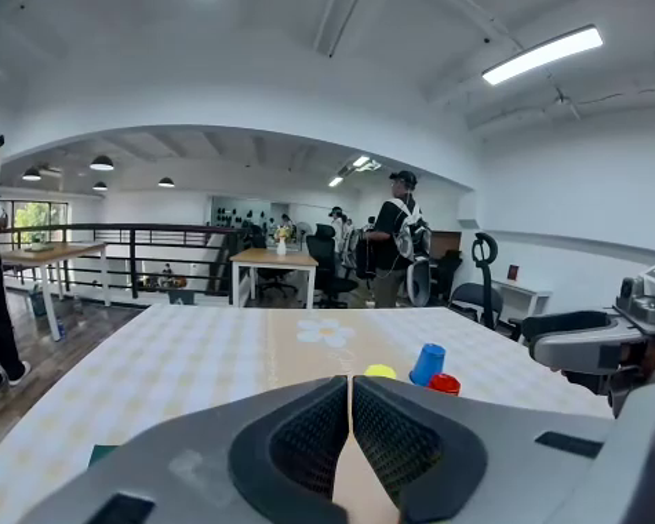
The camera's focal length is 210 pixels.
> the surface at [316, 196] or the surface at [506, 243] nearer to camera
surface at [506, 243]
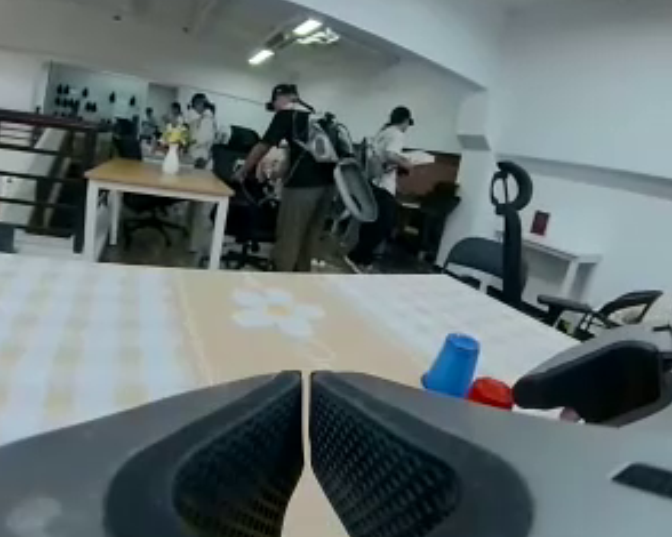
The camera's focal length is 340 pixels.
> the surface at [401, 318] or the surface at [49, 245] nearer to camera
surface at [401, 318]
